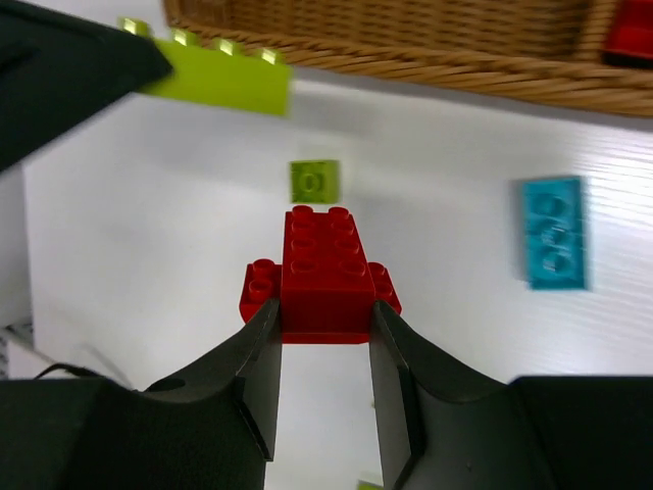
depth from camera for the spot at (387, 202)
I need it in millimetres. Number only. 288
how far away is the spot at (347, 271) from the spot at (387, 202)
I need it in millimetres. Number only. 158
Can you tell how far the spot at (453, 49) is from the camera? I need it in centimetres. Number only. 24.5
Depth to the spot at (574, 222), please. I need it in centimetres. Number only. 22.0
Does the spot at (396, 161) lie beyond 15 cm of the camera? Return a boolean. true
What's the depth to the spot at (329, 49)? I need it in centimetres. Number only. 22.9
